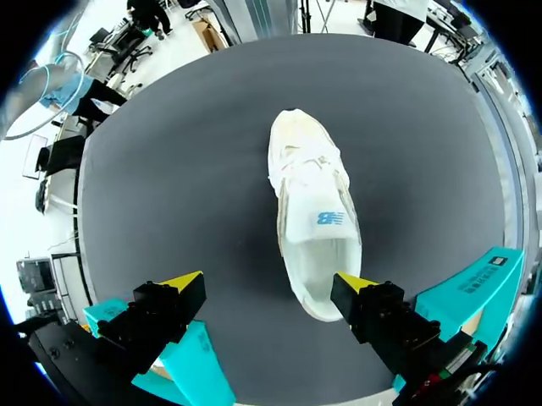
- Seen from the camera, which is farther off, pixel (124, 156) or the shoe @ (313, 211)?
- pixel (124, 156)
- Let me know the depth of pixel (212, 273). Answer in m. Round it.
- 0.29 m
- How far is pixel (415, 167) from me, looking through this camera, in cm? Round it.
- 24 cm
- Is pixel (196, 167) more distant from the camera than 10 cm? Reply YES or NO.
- YES
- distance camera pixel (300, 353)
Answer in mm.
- 252 mm
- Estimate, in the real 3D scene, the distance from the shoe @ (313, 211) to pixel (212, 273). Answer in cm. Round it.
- 23 cm
